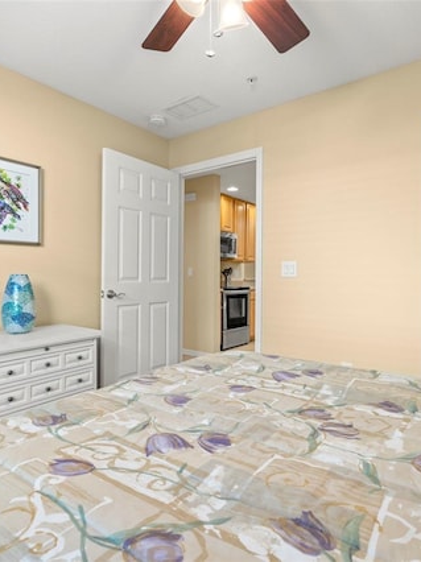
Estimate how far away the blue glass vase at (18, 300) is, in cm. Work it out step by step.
Edges: (18, 273), (18, 334)
True size ≈ 38.1 cm
Size in the image = 334 − 273 = 61 px
Focal length ≈ 350 px
Depth = focal length × true size ÷ size in the image = 350 × 38.1 ÷ 61 = 218.6 cm
